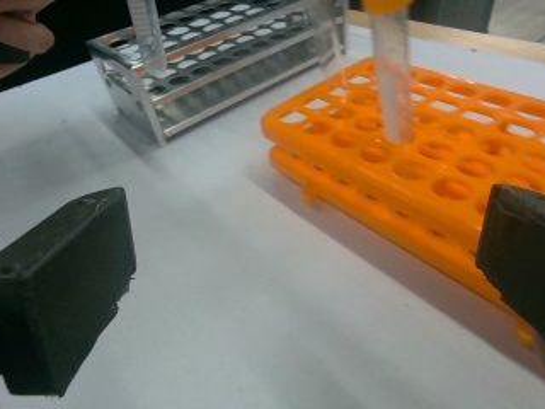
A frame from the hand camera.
Q: Does the spot at <21, 193> or the orange rack located at <464, 171> sit farther from the camera?
A: the spot at <21, 193>
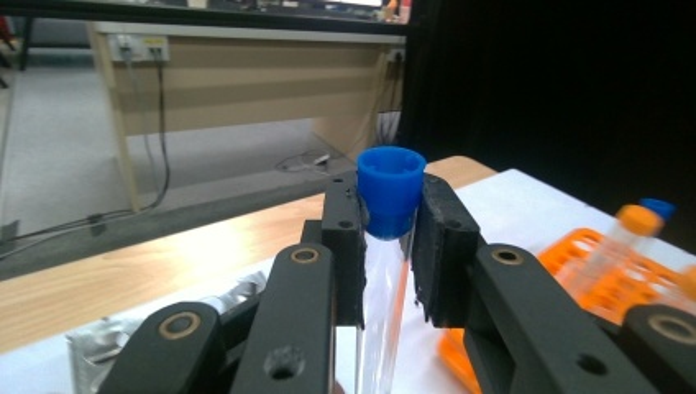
Q: Does the spot at <204, 289> or the blue cap located at <391, 191> sit farther from the camera?
A: the spot at <204, 289>
